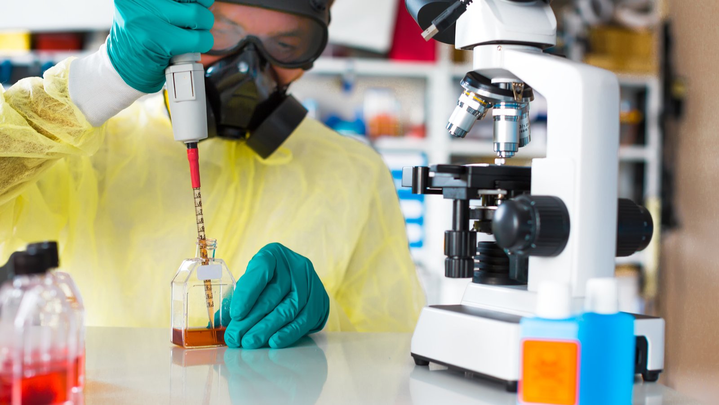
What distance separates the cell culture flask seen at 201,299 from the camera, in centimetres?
80.5 cm
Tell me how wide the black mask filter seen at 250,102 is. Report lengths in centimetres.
8.8 cm
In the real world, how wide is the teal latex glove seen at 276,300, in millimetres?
95 mm
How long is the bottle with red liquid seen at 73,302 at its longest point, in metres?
0.094 m
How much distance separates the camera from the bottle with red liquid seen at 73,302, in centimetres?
62.4 cm
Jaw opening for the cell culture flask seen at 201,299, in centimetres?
4.7 cm
